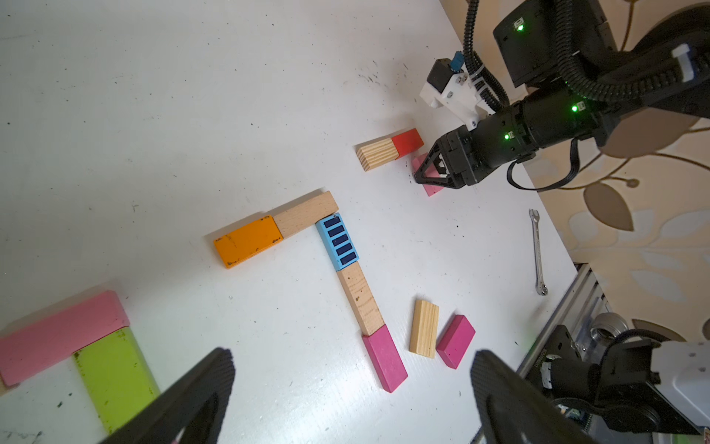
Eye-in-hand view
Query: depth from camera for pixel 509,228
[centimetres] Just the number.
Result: 46.3
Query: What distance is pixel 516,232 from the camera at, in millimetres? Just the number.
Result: 470
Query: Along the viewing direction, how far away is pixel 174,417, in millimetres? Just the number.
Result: 65
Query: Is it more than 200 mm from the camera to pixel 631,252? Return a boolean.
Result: True
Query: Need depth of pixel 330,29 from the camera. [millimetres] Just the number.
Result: 390
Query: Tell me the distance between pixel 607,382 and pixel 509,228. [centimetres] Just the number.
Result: 23.5
